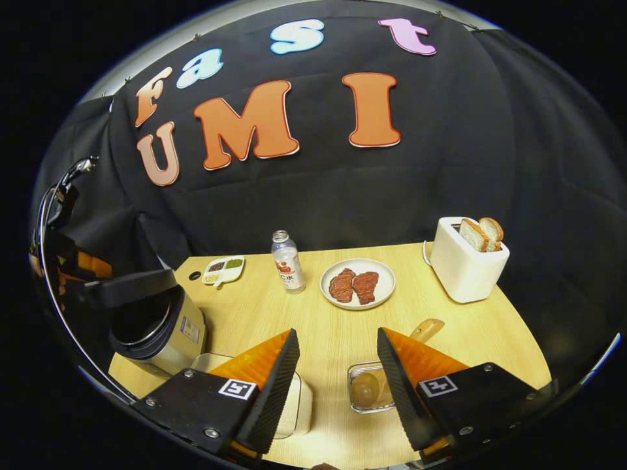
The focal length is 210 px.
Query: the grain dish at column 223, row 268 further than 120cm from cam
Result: no
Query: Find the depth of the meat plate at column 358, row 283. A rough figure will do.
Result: roughly 52cm
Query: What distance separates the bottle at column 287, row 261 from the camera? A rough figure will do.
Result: roughly 50cm
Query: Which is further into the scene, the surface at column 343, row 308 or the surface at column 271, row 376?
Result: the surface at column 343, row 308
